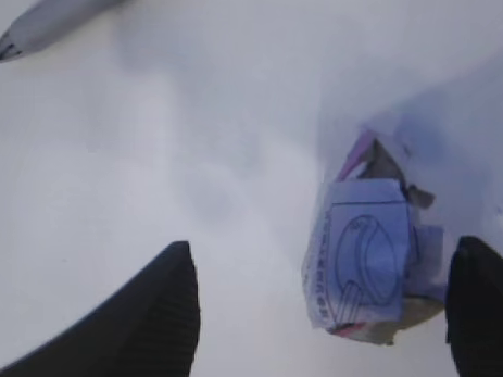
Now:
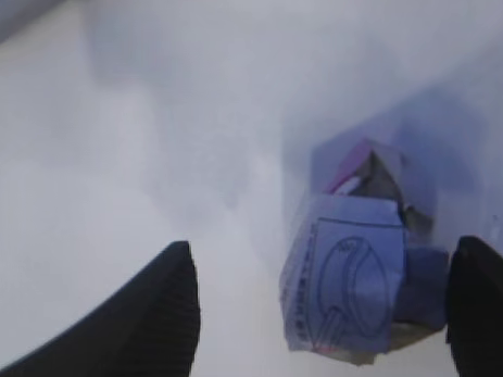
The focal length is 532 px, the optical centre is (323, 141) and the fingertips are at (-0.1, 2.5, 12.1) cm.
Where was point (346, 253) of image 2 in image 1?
[357, 231]
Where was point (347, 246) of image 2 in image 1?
[357, 224]
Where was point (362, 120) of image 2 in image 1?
[374, 113]
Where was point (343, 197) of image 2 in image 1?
[353, 181]
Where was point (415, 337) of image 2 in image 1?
[429, 313]
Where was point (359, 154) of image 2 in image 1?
[364, 142]
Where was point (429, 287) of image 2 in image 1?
[437, 264]
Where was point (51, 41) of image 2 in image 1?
[91, 47]
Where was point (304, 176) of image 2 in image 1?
[323, 163]
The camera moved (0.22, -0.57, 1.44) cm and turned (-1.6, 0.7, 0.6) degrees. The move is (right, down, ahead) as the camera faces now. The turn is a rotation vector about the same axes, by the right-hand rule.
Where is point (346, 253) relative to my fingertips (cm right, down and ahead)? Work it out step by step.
In image 1: (357, 231)
Lens distortion: small
Corrected for the turn = (357, 231) rotated by (1.6, -0.7, -0.6) degrees = (351, 215)
Shift in y = 215 - 253 = -38 px
Pixels from centre = 215 - 141 = 74 px
Depth = (focal length × move down - pixels from centre × move ahead) / shift = (532 × (-0.57) - 74 × 1.44) / (-38) = (-303.24 - 106.56) / (-38) = -409.8 / (-38) = 10.8 cm
Right of the camera = (x - centre x) × depth / focal length = (346 - 323) × 10.8 / 532 = 0.5 cm
Down from the camera = (y - centre y) × depth / focal length = (253 - 141) × 10.8 / 532 = 2.3 cm
Offset = (right, down, depth) - fingertips = (0.5, 2.3, 10.8) - (-0.1, 2.5, 12.1) = (0.6, -0.2, -1.3) cm
Between the fingers? yes
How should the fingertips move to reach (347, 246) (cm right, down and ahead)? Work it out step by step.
In image 1: (357, 224)
Lens distortion: small
Corrected for the turn = (357, 224) rotated by (1.6, -0.7, -0.6) degrees = (351, 208)
Shift in y = 208 - 246 = -38 px
Pixels from centre = 208 - 141 = 67 px
Depth = (focal length × move down - pixels from centre × move ahead) / shift = (532 × (-0.57) - 67 × 1.44) / (-38) = (-303.24 - 96.48) / (-38) = -399.72 / (-38) = 10.5 cm
Right of the camera = (x - centre x) × depth / focal length = (347 - 323) × 10.5 / 532 = 0.5 cm
Down from the camera = (y - centre y) × depth / focal length = (246 - 141) × 10.5 / 532 = 2.1 cm
Offset = (right, down, depth) - fingertips = (0.5, 2.1, 10.5) - (-0.1, 2.5, 12.1) = (0.6, -0.4, -1.6) cm
Between the fingers? maybe
